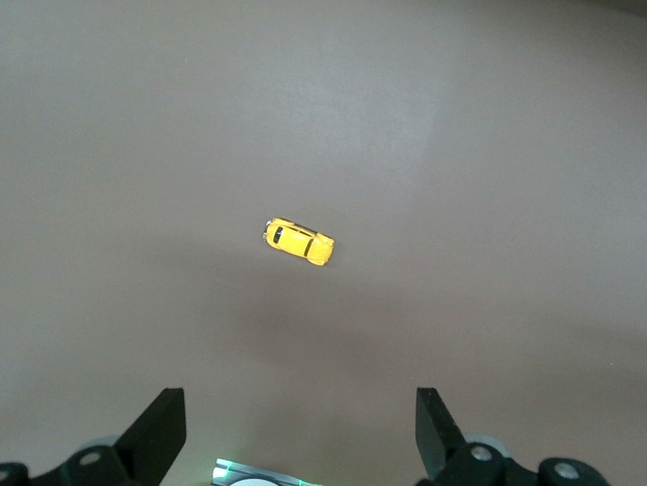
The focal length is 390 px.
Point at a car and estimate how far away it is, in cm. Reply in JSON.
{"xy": [284, 235], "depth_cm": 58.9}
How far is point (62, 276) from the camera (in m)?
0.638
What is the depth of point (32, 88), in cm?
58.4
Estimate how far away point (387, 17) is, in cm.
56.2
